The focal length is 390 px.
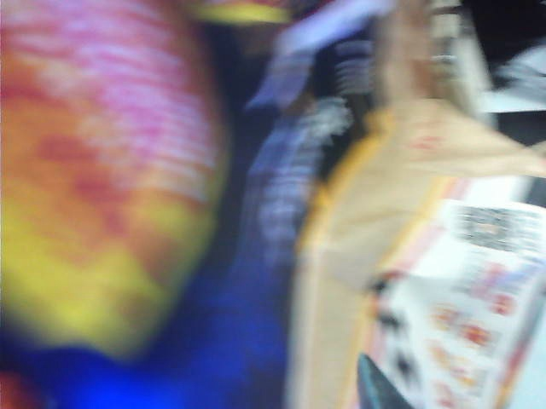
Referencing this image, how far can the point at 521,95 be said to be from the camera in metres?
0.547

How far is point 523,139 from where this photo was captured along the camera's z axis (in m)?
0.473

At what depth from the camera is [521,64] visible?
0.587 m

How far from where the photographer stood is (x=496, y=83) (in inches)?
22.69

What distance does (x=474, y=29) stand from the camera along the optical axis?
570mm

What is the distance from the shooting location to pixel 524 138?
474 millimetres

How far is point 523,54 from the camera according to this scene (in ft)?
1.966

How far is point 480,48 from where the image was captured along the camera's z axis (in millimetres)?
593

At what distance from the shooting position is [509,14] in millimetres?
563
